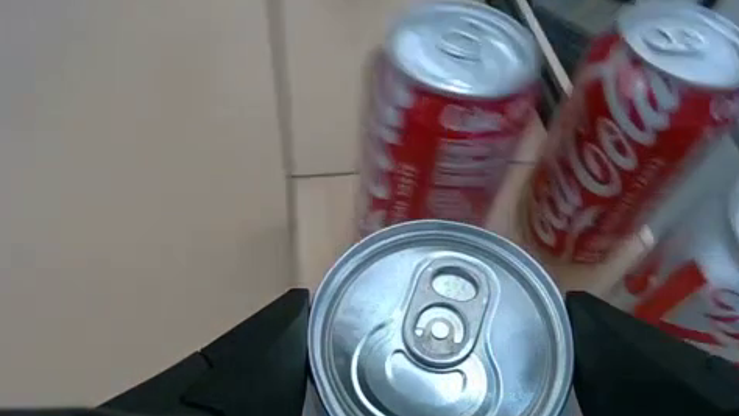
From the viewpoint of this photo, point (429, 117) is 16.9 centimeters away.
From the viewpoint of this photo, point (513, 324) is 10.1 centimeters away.
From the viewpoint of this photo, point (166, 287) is 30.1 centimeters away.
